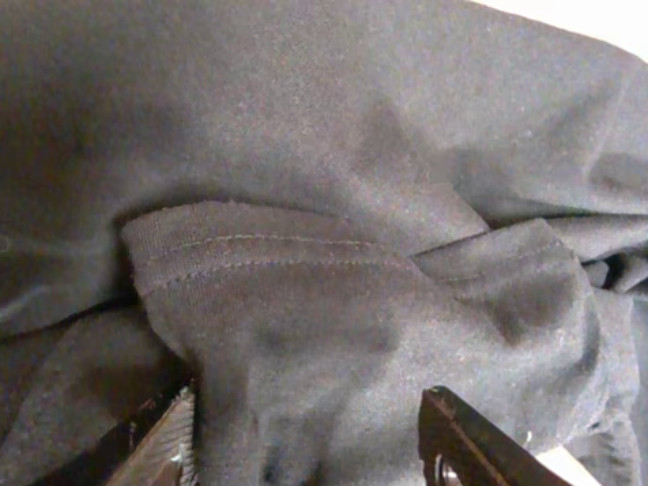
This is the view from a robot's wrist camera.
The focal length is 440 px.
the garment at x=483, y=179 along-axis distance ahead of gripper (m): 0.093
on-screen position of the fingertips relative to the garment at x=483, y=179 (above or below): below
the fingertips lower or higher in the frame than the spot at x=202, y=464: higher
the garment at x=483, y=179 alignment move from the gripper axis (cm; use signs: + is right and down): (6.6, -2.1)
